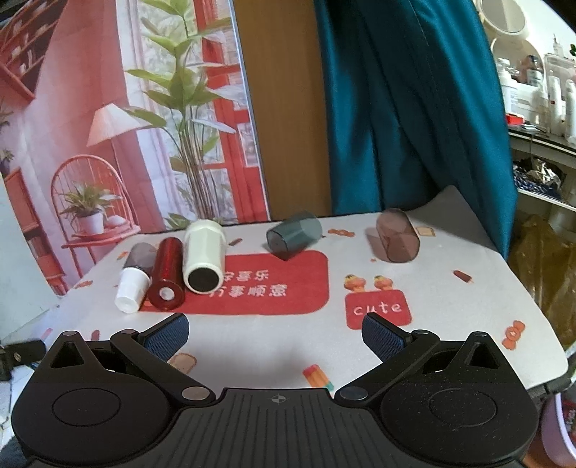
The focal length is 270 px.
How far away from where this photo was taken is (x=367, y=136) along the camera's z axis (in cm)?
51.7

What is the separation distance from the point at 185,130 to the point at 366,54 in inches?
23.33

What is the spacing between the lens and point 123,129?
0.732 metres

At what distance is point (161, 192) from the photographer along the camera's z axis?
0.867 m

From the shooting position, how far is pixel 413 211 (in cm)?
60.6

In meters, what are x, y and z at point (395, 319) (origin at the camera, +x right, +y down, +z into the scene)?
(0.163, 0.093, 0.340)

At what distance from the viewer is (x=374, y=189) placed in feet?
1.988

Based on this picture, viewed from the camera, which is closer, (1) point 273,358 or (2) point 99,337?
(1) point 273,358

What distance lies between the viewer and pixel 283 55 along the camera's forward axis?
551 mm

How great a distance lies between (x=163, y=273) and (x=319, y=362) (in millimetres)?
295

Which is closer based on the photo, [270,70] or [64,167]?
[270,70]

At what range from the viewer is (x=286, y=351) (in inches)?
12.98

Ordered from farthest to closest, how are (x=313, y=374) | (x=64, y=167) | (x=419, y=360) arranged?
(x=64, y=167) → (x=313, y=374) → (x=419, y=360)

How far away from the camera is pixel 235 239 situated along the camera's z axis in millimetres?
625

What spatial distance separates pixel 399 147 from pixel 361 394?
0.560 meters

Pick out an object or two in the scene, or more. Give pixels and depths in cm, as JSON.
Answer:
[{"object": "red panel", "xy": [259, 284], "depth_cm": 46.1}, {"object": "red cup", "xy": [166, 274], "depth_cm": 43.1}, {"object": "cream cup", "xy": [203, 256], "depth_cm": 43.8}, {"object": "printed tablecloth", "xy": [274, 342], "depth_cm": 34.6}, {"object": "grey-blue tumbler", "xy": [293, 239], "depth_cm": 49.9}, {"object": "brownish tumbler", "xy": [398, 235], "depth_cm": 42.4}]

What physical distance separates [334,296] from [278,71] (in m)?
0.579

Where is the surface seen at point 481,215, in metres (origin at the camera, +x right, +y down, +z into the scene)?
(0.409, -0.074, 0.427)
